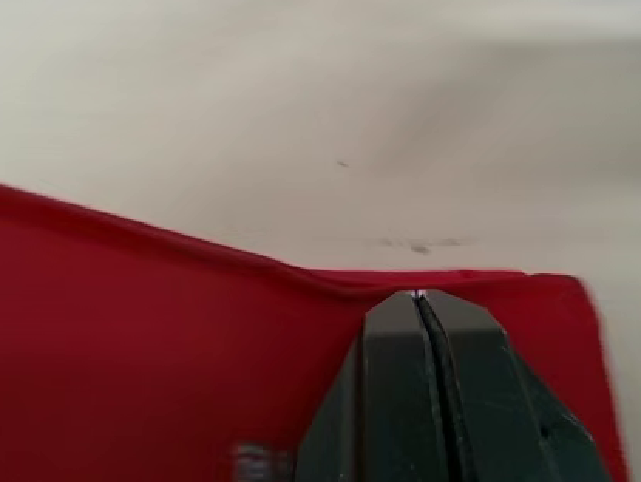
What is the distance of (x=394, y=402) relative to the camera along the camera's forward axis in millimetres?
64

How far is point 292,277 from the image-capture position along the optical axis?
110 millimetres

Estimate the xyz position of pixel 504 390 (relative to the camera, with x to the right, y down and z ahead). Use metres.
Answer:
(0.020, 0.016, 0.064)

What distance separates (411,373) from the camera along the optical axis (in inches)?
2.63

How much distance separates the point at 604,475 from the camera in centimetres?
5.9

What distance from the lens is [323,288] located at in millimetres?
107

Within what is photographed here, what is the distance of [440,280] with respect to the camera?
0.114 metres

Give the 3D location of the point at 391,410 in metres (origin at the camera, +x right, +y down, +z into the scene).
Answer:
(0.008, 0.018, 0.063)

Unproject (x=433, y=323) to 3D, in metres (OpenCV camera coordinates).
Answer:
(0.015, 0.011, 0.077)

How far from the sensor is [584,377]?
0.333 feet

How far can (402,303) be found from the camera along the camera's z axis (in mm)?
86

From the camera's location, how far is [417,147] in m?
0.170
